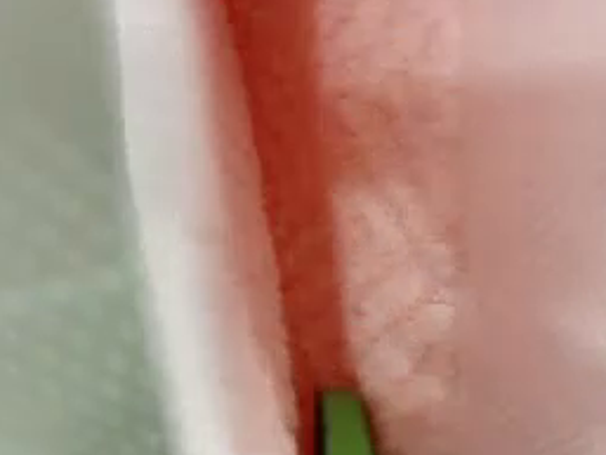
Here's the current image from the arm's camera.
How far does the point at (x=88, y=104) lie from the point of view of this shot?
47.2 centimeters
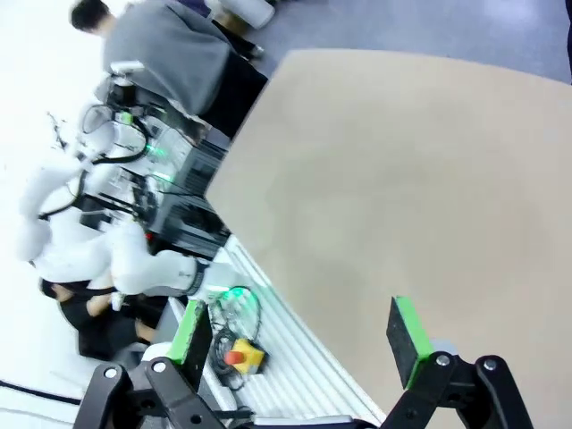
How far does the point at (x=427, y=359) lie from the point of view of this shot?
11.1 centimeters
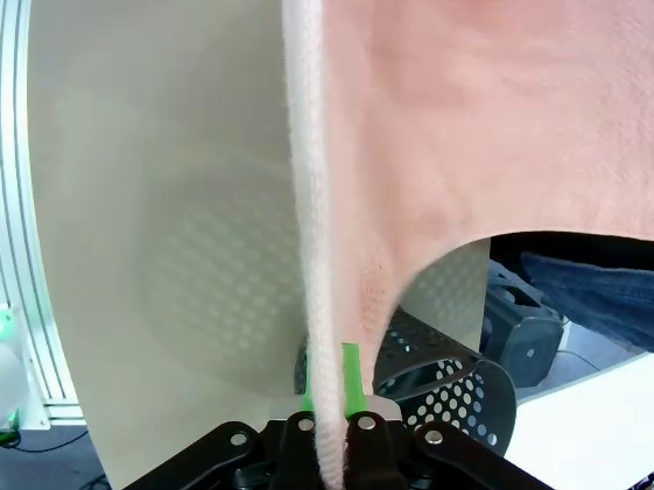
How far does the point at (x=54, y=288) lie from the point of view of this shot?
44.3 centimeters
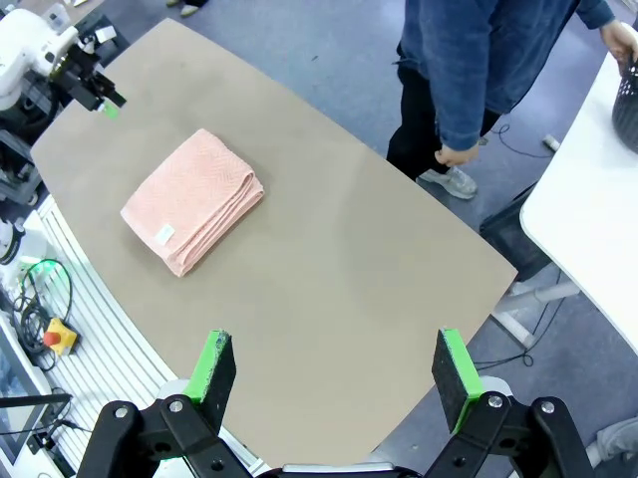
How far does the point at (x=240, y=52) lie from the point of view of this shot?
194.2 centimeters
